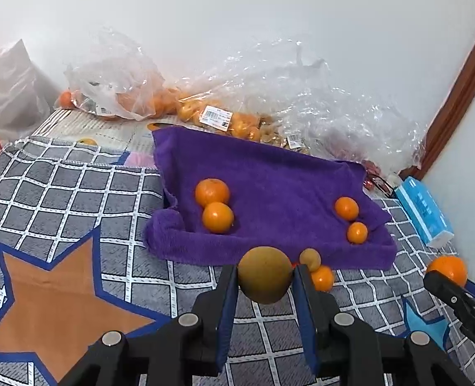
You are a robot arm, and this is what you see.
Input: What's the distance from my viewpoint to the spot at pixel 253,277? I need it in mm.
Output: 109mm
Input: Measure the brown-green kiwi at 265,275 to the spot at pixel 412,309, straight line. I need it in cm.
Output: 32.0cm
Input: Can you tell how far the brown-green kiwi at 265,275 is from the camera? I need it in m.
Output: 0.108m
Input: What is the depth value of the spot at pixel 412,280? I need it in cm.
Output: 31.6cm
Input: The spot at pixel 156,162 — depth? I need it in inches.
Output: 11.8in
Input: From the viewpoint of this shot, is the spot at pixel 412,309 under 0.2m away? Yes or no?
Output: no
